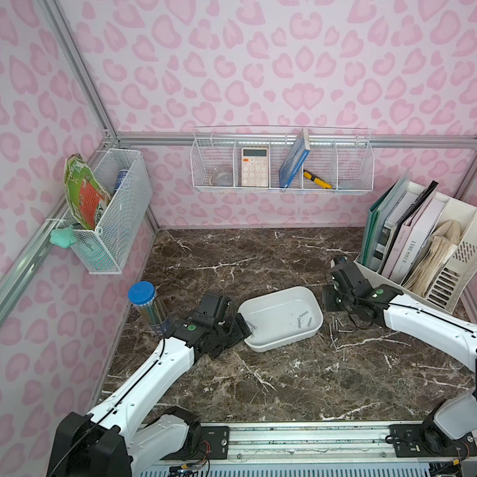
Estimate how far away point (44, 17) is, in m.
0.706
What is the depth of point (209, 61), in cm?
82.3
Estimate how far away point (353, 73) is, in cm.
84.8
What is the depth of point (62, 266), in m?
0.772
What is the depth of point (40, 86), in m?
0.699
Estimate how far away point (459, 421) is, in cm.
58.0
